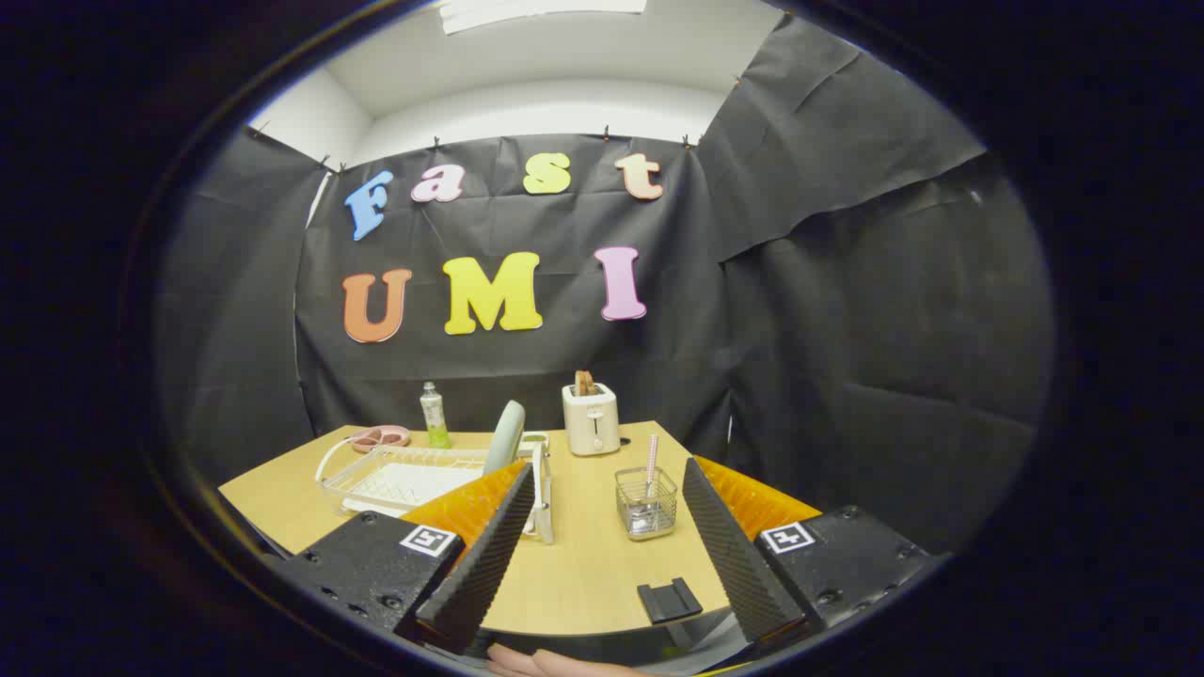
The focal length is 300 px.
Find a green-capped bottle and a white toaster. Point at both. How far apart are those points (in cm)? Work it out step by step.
Green-capped bottle: at (434, 417), depth ≈ 70.6 cm
White toaster: at (591, 419), depth ≈ 70.5 cm
Gap in the image plane ≈ 43.6 cm
Depth gap = 70.6 - 70.5 = 0.1 cm
Distance = √(gap in the image plane² + depth gap²) = √(43.6² + 0.1²) = 43.6 cm
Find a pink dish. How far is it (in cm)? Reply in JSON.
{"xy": [380, 438], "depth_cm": 68.3}
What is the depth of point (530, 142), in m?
1.01
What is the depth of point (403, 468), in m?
0.51
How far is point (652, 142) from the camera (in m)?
1.10
